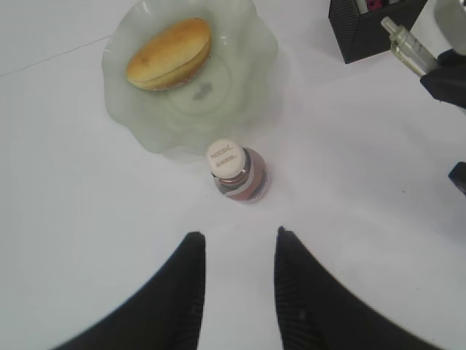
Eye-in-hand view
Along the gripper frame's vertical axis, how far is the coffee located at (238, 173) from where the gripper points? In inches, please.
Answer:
Go 1.7 in down.
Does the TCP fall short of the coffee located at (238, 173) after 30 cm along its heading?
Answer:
no
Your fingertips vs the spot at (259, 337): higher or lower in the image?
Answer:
In the image, the fingertips appear higher than the spot at (259, 337).
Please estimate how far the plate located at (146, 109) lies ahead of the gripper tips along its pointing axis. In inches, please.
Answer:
Approximately 14.2 in.
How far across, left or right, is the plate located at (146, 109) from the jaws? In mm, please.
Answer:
About 118 mm left, I think.
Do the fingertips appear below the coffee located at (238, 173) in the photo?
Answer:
Yes.
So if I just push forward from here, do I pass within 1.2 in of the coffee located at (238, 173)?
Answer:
no
